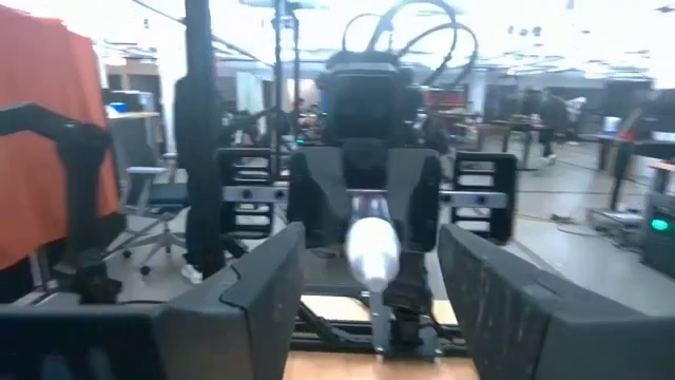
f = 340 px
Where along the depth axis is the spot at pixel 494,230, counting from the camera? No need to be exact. roughly 21 cm
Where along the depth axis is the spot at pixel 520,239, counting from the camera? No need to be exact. roughly 344 cm
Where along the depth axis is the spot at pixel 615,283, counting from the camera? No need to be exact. roughly 261 cm
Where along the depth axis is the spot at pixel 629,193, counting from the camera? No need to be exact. roughly 406 cm
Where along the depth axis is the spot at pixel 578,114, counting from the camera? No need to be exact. roughly 442 cm
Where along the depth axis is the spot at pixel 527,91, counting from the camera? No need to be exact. roughly 452 cm
